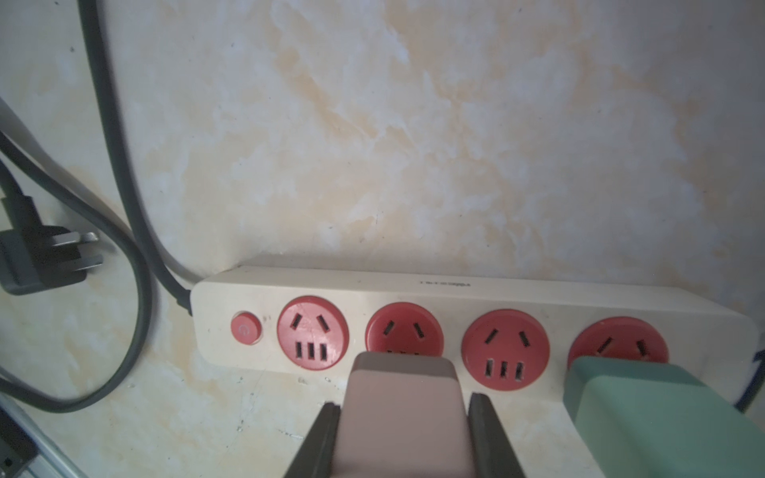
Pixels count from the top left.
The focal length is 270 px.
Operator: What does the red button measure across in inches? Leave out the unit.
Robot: 0.6
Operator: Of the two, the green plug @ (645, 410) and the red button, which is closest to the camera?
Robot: green plug
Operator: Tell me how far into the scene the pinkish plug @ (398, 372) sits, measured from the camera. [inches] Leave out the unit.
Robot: 3.5
